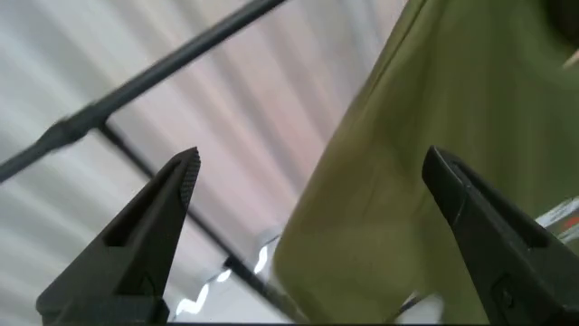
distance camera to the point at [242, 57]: 110 centimetres.
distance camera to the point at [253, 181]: 139 centimetres.
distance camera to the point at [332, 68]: 120 centimetres.
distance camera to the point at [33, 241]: 113 centimetres.
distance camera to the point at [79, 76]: 97 centimetres.
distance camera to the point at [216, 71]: 110 centimetres.
